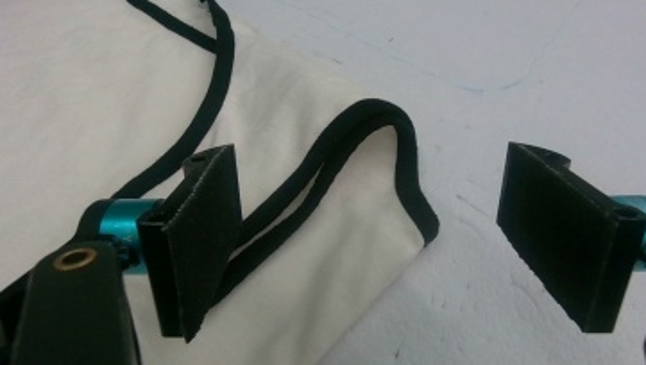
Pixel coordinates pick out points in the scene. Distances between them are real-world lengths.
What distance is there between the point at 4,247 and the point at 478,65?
0.763ft

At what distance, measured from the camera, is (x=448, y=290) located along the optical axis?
13.8cm

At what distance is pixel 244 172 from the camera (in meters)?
0.163

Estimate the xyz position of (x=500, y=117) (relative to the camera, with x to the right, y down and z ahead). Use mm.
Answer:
(88, -32, 190)

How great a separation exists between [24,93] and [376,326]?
196 millimetres

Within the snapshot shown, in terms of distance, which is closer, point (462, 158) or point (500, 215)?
point (500, 215)

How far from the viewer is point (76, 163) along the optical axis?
6.49 inches

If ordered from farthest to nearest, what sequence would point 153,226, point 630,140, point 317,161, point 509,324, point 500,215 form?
1. point 630,140
2. point 317,161
3. point 509,324
4. point 500,215
5. point 153,226

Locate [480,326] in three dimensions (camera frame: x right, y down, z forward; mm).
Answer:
(53, 49, 131)

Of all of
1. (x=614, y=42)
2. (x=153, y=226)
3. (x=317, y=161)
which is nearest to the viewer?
(x=153, y=226)

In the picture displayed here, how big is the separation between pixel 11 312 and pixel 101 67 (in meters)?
0.176

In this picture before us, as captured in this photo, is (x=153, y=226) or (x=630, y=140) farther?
(x=630, y=140)

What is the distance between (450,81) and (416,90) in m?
0.021

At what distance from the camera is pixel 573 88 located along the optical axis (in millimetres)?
205

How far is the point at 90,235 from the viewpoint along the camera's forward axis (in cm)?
7.6

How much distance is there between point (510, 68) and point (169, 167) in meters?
0.186

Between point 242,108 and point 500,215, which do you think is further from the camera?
point 242,108

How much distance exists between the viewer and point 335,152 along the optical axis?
0.156 metres

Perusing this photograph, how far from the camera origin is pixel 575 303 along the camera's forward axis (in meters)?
0.076

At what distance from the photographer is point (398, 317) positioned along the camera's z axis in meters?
0.132

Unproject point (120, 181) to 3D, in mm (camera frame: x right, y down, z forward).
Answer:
(-83, 0, 160)

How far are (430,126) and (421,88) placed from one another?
2.7 centimetres

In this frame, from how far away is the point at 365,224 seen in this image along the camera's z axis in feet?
0.491
